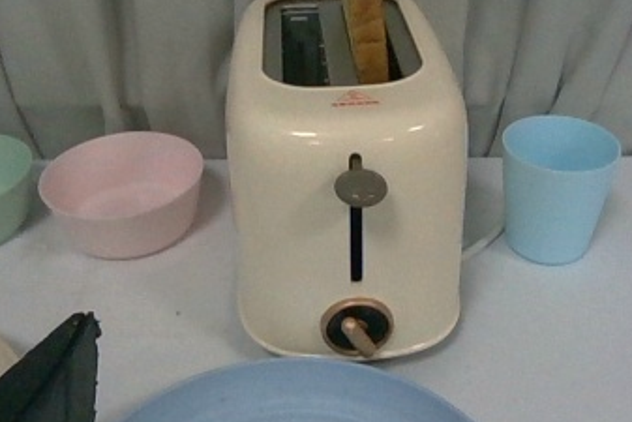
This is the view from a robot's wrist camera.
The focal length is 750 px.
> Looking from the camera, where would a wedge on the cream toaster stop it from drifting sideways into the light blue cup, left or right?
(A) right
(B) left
A
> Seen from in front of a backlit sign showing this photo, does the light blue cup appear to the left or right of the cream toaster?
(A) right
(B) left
A
